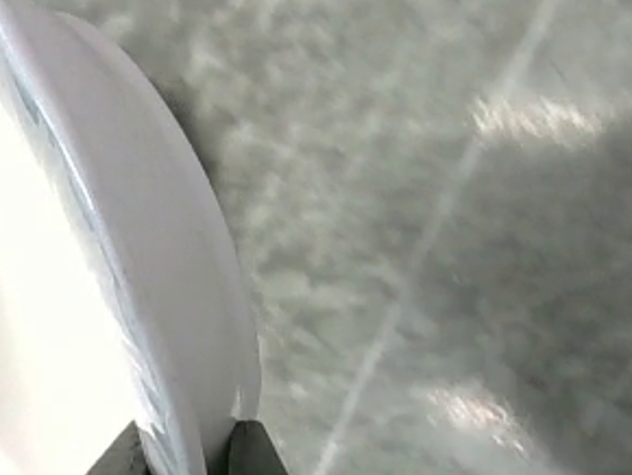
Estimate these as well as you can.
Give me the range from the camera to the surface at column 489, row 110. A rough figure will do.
The camera is 26 cm from the surface at column 489, row 110.

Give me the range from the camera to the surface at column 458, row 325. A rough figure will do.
The camera is 27 cm from the surface at column 458, row 325.

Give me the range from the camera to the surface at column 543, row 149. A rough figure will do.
The camera is 25 cm from the surface at column 543, row 149.

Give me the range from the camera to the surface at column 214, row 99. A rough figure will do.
The camera is 35 cm from the surface at column 214, row 99.

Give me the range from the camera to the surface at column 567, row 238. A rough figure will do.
The camera is 24 cm from the surface at column 567, row 238.

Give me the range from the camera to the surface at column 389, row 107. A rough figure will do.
The camera is 29 cm from the surface at column 389, row 107.

